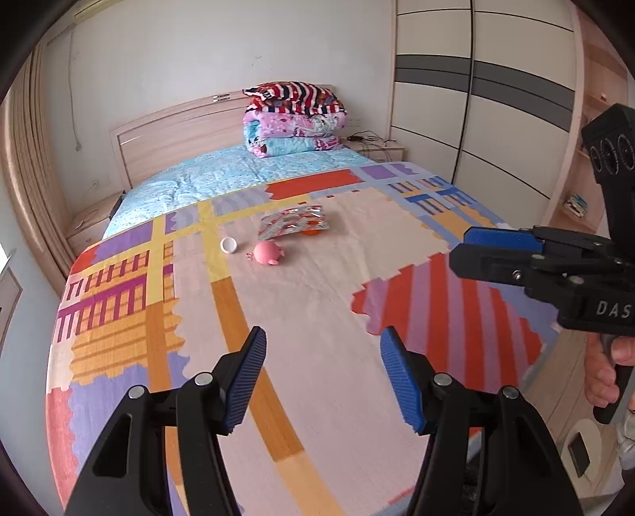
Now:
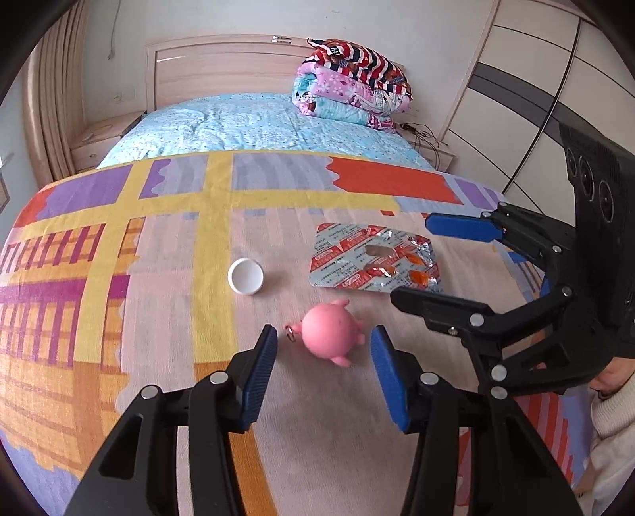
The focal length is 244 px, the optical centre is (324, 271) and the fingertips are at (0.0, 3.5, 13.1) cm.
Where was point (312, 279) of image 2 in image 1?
[259, 238]
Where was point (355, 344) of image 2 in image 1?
[280, 255]
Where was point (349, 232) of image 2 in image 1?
[276, 216]
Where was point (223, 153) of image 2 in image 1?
[205, 201]
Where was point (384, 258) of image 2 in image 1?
[293, 220]
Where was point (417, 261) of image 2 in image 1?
[311, 216]
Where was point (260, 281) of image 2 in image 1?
[235, 244]
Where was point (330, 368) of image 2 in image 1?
[270, 268]
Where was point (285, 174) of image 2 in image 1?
[241, 202]
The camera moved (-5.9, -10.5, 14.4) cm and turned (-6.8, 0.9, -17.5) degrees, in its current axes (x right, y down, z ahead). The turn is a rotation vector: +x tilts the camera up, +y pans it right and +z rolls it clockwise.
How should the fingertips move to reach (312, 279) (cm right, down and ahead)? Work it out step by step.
Same point in image 1: (259, 238)
Lens distortion: small
Corrected for the turn = (259, 238) rotated by (6.8, -0.9, 17.5) degrees = (271, 189)
Parallax in y = 189 − 279 = -90 px
Pixels from centre = 189 − 271 = -82 px
Depth = (focal length × move down − pixels from centre × move ahead) / parallax = (244 × (-10.5) − (-82) × 14.4) / (-90) = (-2562 − (-1180.8)) / (-90) = -1381.2 / (-90) = 15.3 cm
Right of the camera = (x − centre x) × depth / focal length = (312 − 324) × 15.3 / 244 = -0.8 cm
Down from the camera = (y − centre y) × depth / focal length = (279 − 271) × 15.3 / 244 = 0.5 cm
From the fingertips = (right, down, depth) − fingertips = (-0.8, 0.5, 15.3) − (0.0, 3.5, 13.1) = (-0.8, -3.0, 2.2) cm
Between the fingers? no
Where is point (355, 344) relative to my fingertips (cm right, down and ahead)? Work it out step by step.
Same point in image 1: (280, 255)
Lens distortion: small
Corrected for the turn = (280, 255) rotated by (6.8, -0.9, 17.5) degrees = (287, 212)
Parallax in y = 212 − 344 = -132 px
Pixels from centre = 212 − 271 = -59 px
Depth = (focal length × move down − pixels from centre × move ahead) / parallax = (244 × (-10.5) − (-59) × 14.4) / (-132) = (-2562 − (-849.6)) / (-132) = -1712.4 / (-132) = 13.0 cm
Right of the camera = (x − centre x) × depth / focal length = (355 − 324) × 13.0 / 244 = 1.7 cm
Down from the camera = (y − centre y) × depth / focal length = (344 − 271) × 13.0 / 244 = 3.9 cm
From the fingertips = (right, down, depth) − fingertips = (1.7, 3.9, 13.0) − (0.0, 3.5, 13.1) = (1.7, 0.4, -0.1) cm
Between the fingers? yes
